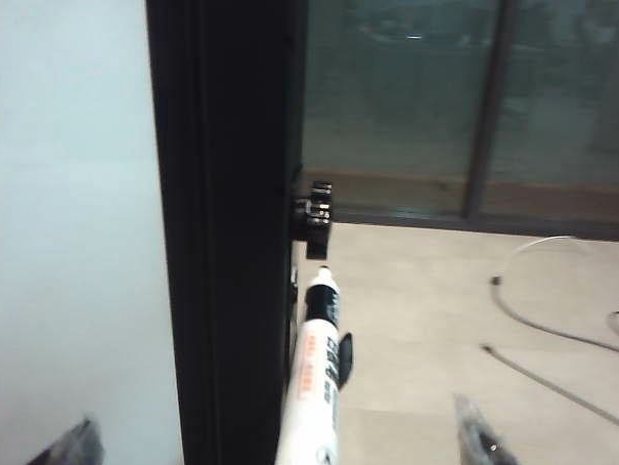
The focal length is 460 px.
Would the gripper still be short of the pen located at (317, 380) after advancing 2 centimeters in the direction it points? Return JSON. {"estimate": true}
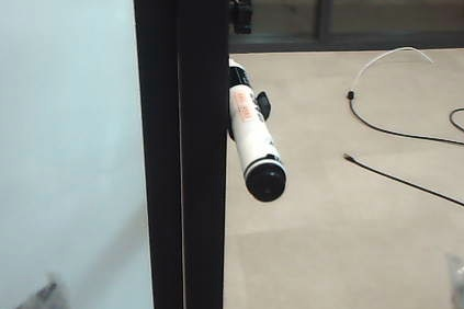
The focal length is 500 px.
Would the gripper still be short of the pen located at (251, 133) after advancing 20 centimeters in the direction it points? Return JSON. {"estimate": false}
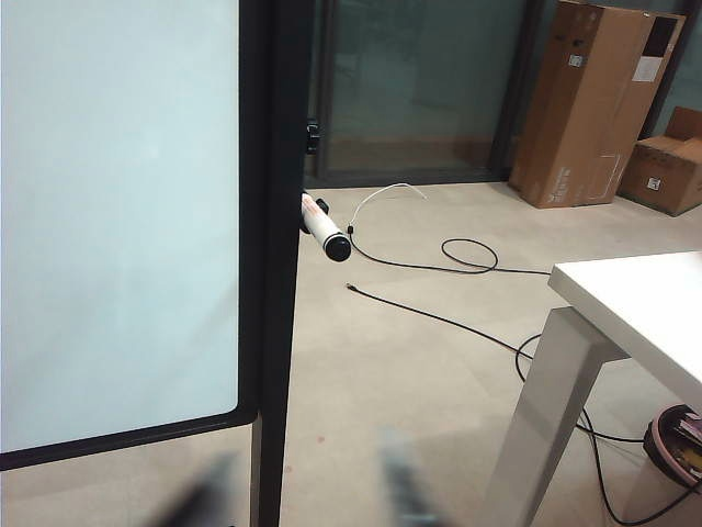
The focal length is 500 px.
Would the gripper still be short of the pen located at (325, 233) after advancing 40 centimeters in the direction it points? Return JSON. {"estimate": false}
